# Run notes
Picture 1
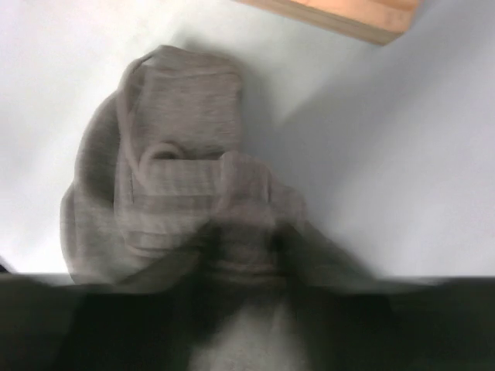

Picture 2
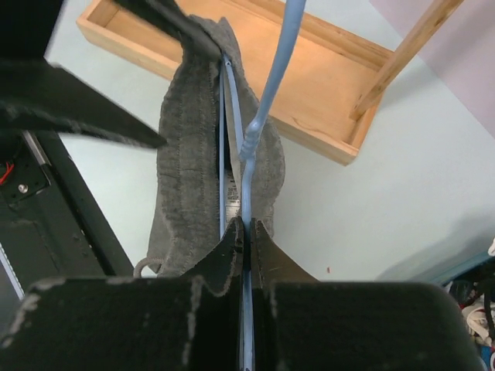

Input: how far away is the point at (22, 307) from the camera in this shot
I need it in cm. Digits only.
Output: 3.3
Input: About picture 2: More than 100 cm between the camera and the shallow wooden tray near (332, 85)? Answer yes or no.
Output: no
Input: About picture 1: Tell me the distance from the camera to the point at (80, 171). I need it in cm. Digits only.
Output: 18.8
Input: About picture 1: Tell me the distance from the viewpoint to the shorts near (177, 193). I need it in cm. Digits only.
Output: 15.4
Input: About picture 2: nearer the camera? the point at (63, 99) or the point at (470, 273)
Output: point at (63, 99)
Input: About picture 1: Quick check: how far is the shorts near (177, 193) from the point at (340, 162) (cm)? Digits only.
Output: 11.6
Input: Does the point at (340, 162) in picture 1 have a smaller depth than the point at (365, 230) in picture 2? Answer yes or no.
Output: yes
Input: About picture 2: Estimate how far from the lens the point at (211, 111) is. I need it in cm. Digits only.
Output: 24.4
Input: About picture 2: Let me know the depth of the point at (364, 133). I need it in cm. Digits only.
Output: 52.6
